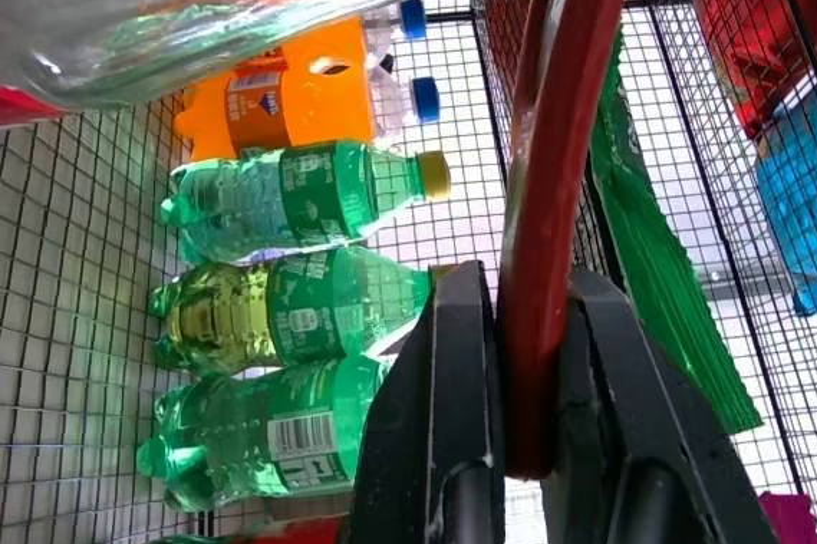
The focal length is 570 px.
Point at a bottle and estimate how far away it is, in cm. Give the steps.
Pixel: (326, 194)
Opposite edges: (163, 220), (449, 176)
Size in pixels = √((449 − 163)² + (220 − 176)²) = 289 px
Physical size ≈ 16.2 cm
Depth = focal length × physical size / size in pixels = 570 × 16.2 / 289 = 32.0 cm
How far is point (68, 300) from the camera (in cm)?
22.4
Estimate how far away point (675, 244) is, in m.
0.16
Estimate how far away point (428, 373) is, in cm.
6.8
